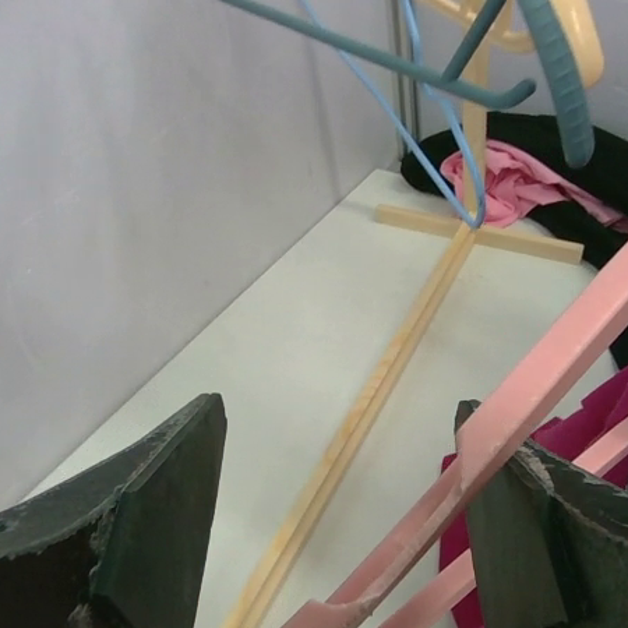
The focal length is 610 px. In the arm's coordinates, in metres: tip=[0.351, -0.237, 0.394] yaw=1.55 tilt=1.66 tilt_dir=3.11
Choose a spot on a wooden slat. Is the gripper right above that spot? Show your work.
Wooden slat: at (376, 391)
Spot straight below the gripper: below the picture
Gap right in the picture: about -0.025 m
Gap up in the picture: about 0.286 m
Picture right, in the arm's axes = (cos(yaw), sin(yaw)) = (cos(1.55), sin(1.55)) = (0.021, 1.000)
Picture up, in the arm's axes = (-sin(yaw), cos(yaw)) = (-1.000, 0.021)
Move = gap right * picture right + gap up * picture up = -0.025 * (0.021, 1.000) + 0.286 * (-1.000, 0.021) = (-0.287, -0.019) m
New position = tip + move = (0.351, -0.237) + (-0.287, -0.019) = (0.064, -0.256) m
Length of the move = sqrt((-0.287)^2 + (-0.019)^2) = 0.288 m
Lined up (within 0.02 m)? 0.288 >= 0.02, so no
